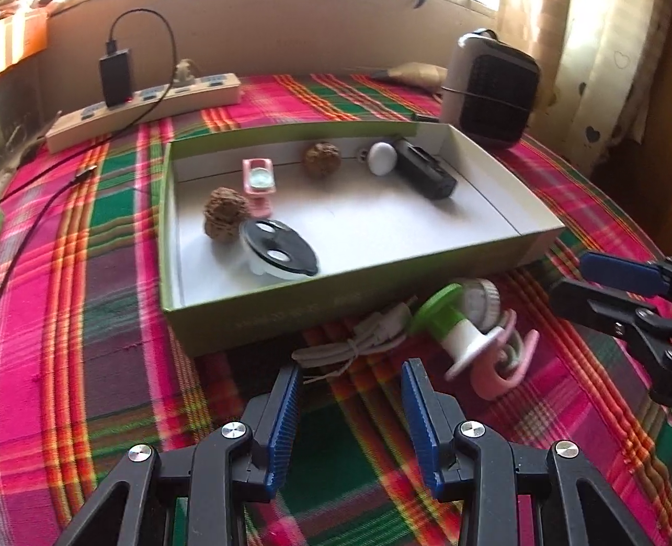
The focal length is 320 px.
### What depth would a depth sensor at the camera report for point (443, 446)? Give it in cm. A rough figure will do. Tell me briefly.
The range from the camera to point (443, 446) is 7 cm.

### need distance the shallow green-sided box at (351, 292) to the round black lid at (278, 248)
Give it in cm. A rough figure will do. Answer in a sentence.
As the crow flies, the shallow green-sided box at (351, 292) to the round black lid at (278, 248) is 4 cm.

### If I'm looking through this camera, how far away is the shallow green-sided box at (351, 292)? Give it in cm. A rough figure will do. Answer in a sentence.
The camera sees the shallow green-sided box at (351, 292) at a depth of 13 cm.

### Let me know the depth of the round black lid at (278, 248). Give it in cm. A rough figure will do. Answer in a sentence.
The range from the camera to the round black lid at (278, 248) is 15 cm.

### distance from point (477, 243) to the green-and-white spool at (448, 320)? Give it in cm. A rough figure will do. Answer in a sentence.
The direct distance between point (477, 243) and the green-and-white spool at (448, 320) works out to 4 cm.

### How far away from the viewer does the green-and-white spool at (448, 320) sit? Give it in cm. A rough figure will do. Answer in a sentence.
The green-and-white spool at (448, 320) appears at a camera distance of 13 cm.

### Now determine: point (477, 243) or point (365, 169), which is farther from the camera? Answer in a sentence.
Between point (365, 169) and point (477, 243), the one that lies farther from the camera is point (365, 169).

